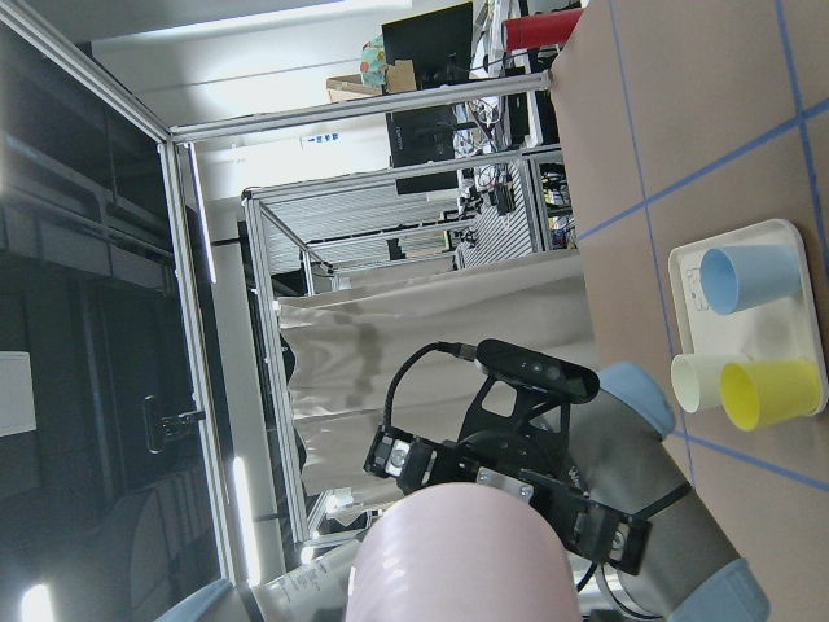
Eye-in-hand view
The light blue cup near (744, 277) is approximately 6.7 centimeters in width.
